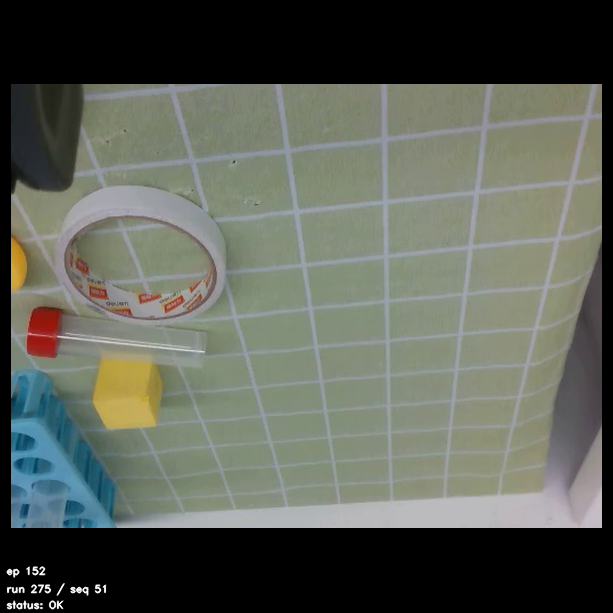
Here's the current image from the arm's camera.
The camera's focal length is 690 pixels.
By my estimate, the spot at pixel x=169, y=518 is 654mm from the camera.
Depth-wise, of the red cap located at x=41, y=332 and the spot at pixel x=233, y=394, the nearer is the red cap located at x=41, y=332.
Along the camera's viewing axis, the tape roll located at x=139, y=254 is 398mm out.
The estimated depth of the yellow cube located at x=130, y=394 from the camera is 450mm.
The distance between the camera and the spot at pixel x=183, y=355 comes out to 465mm.
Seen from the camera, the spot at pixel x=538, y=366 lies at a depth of 497mm.
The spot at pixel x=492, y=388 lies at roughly 516mm from the camera.
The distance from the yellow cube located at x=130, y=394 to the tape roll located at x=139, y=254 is 103mm.
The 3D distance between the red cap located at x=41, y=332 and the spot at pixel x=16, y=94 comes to 361mm.
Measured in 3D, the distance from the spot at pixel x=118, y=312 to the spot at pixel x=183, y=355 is 69mm.
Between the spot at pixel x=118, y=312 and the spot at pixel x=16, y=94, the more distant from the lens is the spot at pixel x=118, y=312.
